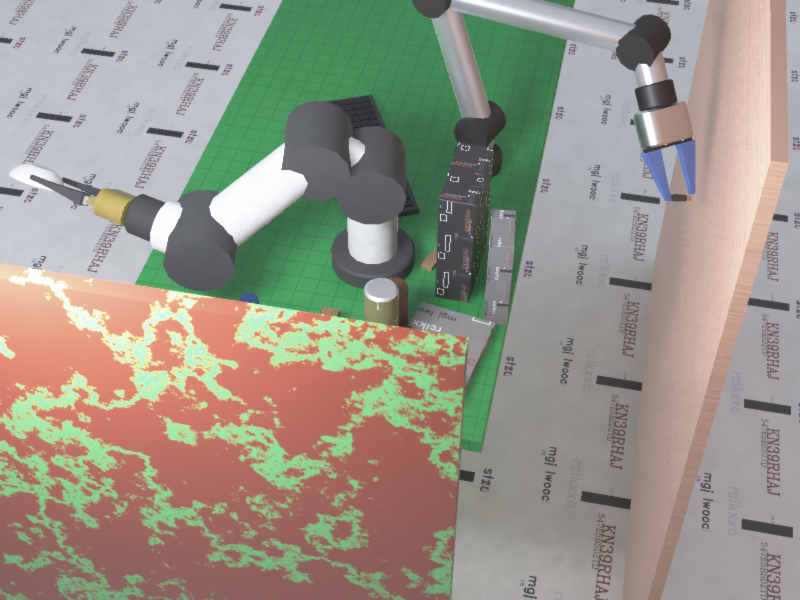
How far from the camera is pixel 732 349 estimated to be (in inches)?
62.76

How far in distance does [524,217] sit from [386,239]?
0.30 m

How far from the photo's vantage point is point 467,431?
6.111 ft

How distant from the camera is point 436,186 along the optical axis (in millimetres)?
2268

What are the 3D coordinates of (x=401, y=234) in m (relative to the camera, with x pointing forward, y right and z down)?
(2.122, 0.003, -0.113)

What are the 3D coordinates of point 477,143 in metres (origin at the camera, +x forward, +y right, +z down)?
(2.221, 0.140, -0.282)

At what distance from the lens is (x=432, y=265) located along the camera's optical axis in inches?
82.83

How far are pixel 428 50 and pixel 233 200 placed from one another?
83.7cm

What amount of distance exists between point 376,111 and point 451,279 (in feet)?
1.71

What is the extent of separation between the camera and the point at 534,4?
2.06 meters

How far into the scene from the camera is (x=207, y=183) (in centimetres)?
227.0

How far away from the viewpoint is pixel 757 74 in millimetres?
1629

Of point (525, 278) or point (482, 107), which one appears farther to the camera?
point (525, 278)

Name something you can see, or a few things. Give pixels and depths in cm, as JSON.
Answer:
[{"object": "bowl", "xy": [37, 171], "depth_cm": 196.6}]

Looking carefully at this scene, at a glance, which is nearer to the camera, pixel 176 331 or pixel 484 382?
pixel 176 331

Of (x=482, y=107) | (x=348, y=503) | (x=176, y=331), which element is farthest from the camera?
(x=482, y=107)

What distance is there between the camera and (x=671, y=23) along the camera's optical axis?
4193 millimetres

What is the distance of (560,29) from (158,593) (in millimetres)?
1115
